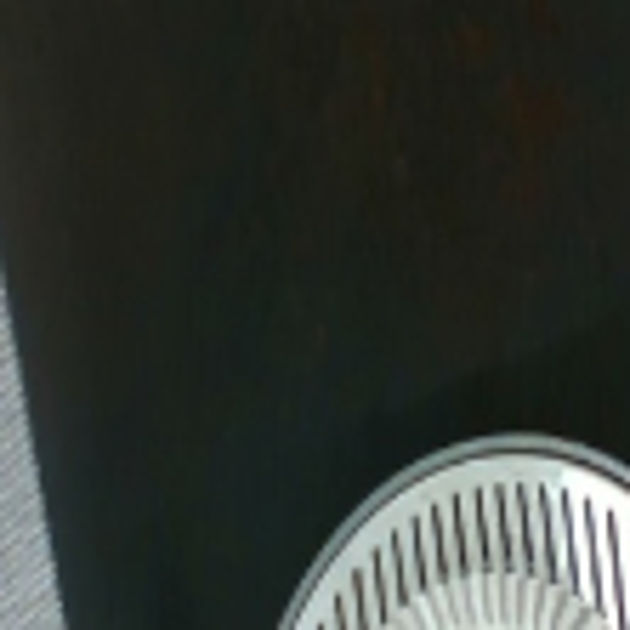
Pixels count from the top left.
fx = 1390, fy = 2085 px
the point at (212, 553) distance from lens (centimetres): 39.2
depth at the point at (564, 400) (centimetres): 39.2
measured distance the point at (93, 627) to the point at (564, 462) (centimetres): 13.5
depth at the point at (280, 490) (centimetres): 39.1
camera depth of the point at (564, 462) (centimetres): 36.9
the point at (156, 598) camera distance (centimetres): 39.2
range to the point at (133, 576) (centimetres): 39.1
